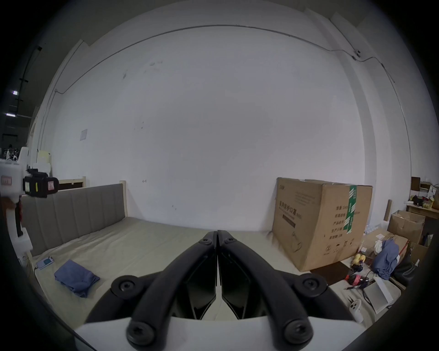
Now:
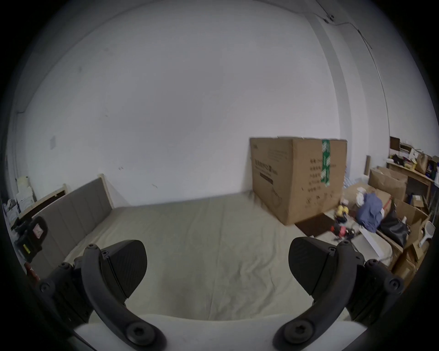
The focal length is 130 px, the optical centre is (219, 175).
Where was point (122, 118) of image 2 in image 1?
[156, 134]
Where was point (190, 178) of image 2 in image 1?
[211, 208]
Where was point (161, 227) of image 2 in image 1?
[171, 249]
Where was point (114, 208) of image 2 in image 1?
[128, 216]
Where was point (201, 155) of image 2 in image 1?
[227, 187]
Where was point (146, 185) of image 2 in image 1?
[165, 204]
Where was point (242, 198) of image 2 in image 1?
[260, 237]
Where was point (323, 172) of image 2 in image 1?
[347, 219]
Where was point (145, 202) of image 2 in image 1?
[161, 220]
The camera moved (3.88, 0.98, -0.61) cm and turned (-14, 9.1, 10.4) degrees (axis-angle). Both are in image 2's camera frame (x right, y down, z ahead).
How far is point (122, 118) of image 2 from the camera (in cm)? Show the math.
In image 1: (156, 134)
Lens distortion: too large to triangulate
Depth ≈ 90.9 cm
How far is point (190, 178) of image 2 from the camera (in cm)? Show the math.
In image 1: (211, 208)
Lens distortion: small
Without the rotation = (211, 208) rotated by (14, -9.1, -10.4) degrees = (194, 179)
Shift in x = 194 - 190 = 4 px, too small to triangulate
Depth ≈ 115.2 cm
